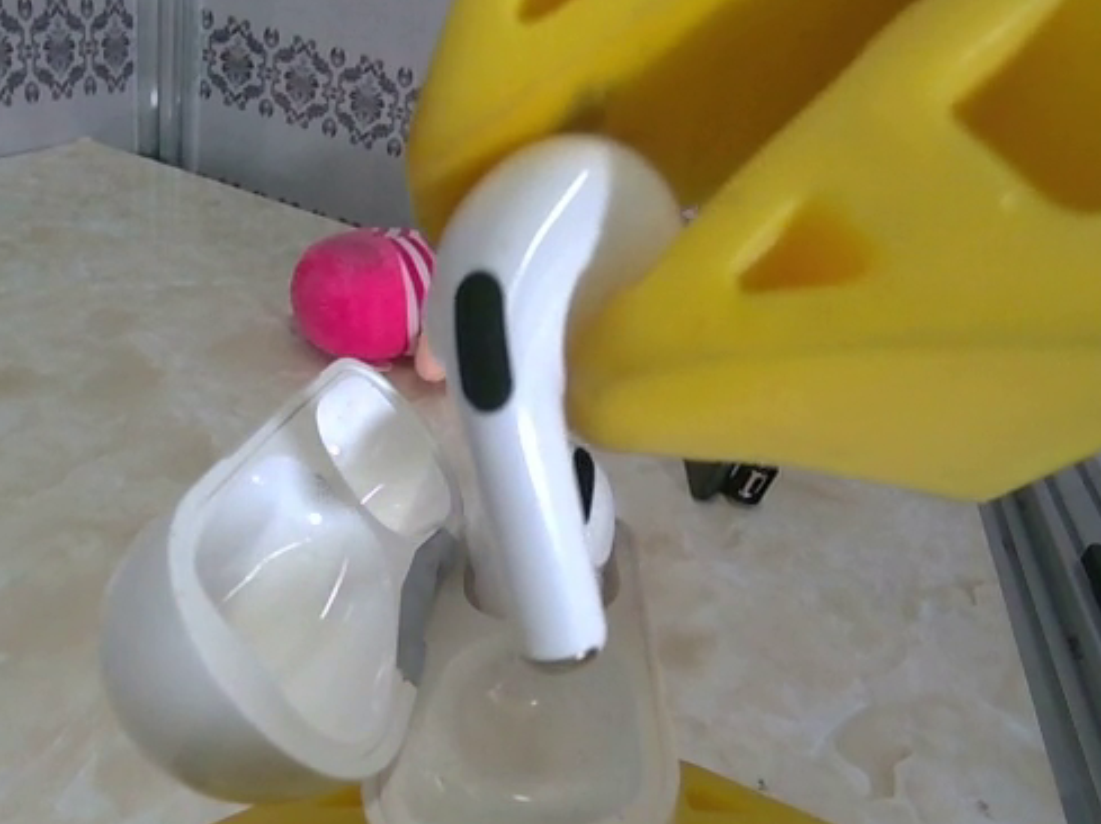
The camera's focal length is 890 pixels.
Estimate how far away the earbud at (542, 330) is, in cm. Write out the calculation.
Actual size: about 2.5 cm
Edges: (500, 560), (578, 135)
Size in pixels = sqrt((578 - 500)^2 + (560 - 135)^2) = 432 px
Depth = focal length * actual size / size in pixels = 890 * 2.5 / 432 = 5.2 cm
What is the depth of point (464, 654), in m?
0.07
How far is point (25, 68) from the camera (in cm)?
63.1
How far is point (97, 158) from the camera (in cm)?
67.7
